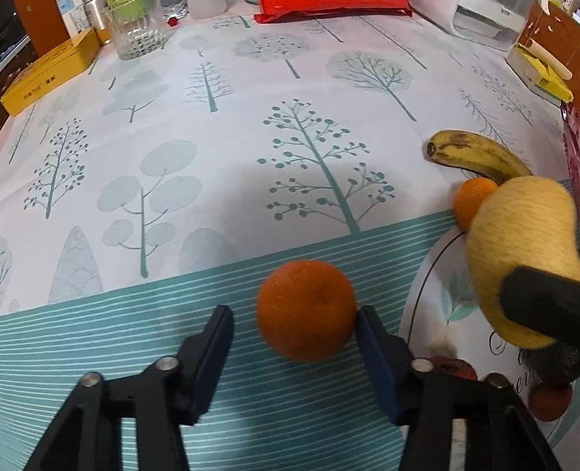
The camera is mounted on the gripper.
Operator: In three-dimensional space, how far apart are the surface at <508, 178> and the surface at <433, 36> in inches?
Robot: 13.0
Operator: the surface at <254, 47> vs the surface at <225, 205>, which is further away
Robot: surface at <254, 47>
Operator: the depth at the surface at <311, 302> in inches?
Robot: 4.0
